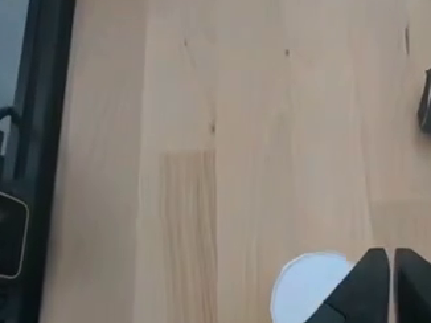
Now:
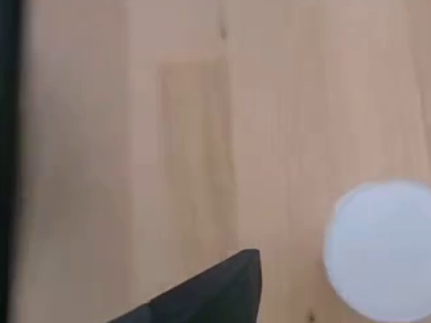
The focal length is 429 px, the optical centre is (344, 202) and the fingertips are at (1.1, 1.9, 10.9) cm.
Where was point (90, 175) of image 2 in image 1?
[105, 239]
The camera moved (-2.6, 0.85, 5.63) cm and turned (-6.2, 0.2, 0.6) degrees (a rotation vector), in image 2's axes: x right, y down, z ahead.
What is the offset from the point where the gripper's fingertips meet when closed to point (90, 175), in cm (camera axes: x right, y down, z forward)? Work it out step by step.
In image 1: (105, 239)
Lens distortion: small
With the camera's turn undone = (105, 239) rotated by (6.2, -0.2, -0.6) degrees = (104, 195)
Shift in y = 195 - 175 = 20 px
Pixels from centre = 195 - 202 = -7 px
Depth = (focal length * move down - pixels from centre * move ahead) / shift = (429 * 0.85 - (-7) * 5.63) / 20 = (364.65 - (-39.41)) / 20 = 404.06 / 20 = 20.2 cm
Right of the camera = (x - centre x) * depth / focal length = (90 - 344) * 20.2 / 429 = -12.0 cm
Down from the camera = (y - centre y) * depth / focal length = (175 - 202) * 20.2 / 429 = -1.3 cm
Offset = (right, down, depth) - fingertips = (-12.0, -1.3, 20.2) - (1.1, 1.9, 10.9) = (-13.1, -3.2, 9.3) cm
If I closed now, would that point be between the fingertips? no
